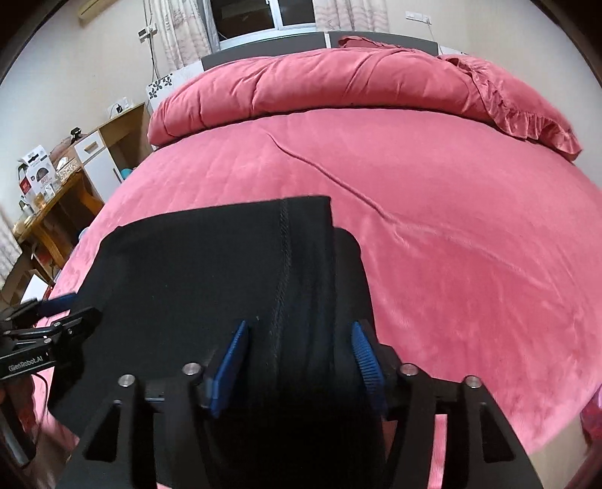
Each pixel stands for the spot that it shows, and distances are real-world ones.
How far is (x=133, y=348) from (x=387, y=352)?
170 millimetres

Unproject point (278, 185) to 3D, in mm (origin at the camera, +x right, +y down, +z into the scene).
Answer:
(-26, -98, 281)

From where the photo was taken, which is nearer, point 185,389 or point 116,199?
point 185,389

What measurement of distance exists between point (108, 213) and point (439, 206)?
624mm

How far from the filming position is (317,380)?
101mm

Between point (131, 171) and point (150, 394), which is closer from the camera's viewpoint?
point (150, 394)

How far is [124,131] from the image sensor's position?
137.6 centimetres

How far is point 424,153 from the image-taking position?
30.3cm

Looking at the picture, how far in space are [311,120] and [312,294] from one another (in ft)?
1.619

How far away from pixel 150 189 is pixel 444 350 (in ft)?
1.695

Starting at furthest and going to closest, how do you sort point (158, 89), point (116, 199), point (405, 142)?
point (158, 89), point (116, 199), point (405, 142)

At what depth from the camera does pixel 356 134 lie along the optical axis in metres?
0.370

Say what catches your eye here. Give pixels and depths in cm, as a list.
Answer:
- pants (225, 271): 15.1 cm
- rolled pink duvet (320, 86): 48.0 cm

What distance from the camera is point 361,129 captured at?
39.0 centimetres

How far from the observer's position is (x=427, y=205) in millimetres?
220

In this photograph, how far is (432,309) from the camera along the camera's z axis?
153 mm

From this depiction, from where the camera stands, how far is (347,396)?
96mm

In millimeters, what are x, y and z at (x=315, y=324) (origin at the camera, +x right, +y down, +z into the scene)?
(8, 32, 117)
